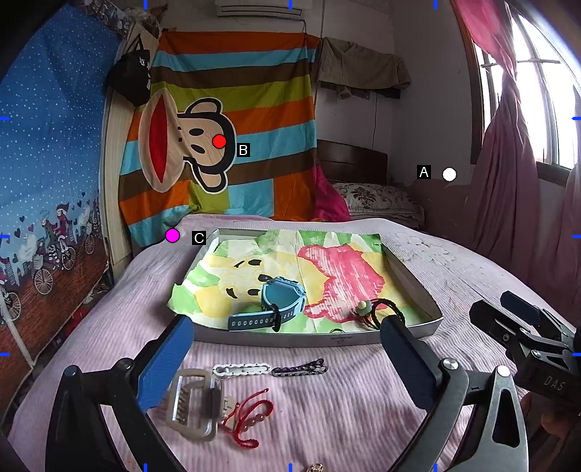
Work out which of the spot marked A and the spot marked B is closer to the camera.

the spot marked A

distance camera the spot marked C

80.1 centimeters

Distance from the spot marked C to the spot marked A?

150.5 centimeters

